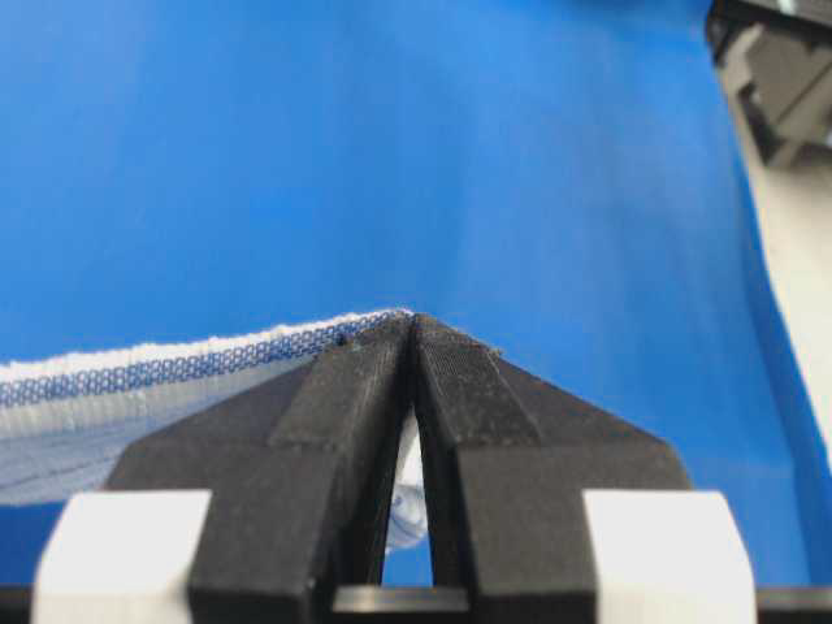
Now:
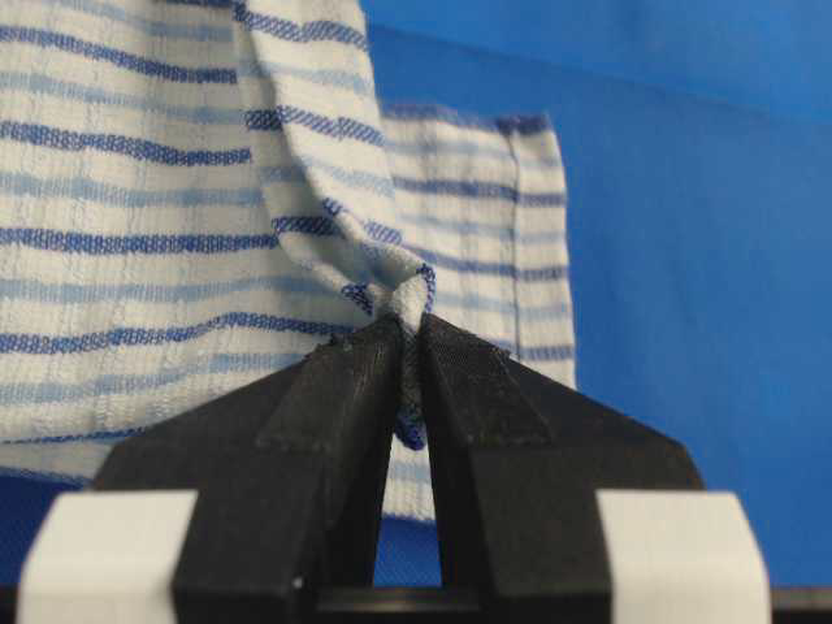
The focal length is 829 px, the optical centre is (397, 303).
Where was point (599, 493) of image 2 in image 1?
on the gripper
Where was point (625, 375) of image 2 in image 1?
out of view
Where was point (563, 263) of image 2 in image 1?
out of view
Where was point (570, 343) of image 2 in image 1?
out of view
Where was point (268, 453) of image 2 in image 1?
on the gripper
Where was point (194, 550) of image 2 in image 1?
on the gripper
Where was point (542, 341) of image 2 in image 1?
out of view
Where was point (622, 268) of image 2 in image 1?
out of view
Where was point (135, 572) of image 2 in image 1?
on the gripper
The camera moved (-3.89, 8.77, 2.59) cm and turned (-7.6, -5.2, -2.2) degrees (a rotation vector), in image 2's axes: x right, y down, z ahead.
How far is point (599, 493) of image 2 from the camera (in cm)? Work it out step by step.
Same point in image 1: it moves with the camera, so can't triangulate
Depth: about 7.5 cm
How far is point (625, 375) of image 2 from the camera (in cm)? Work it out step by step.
Same point in image 1: out of view, so can't triangulate
Depth: about 25.8 cm
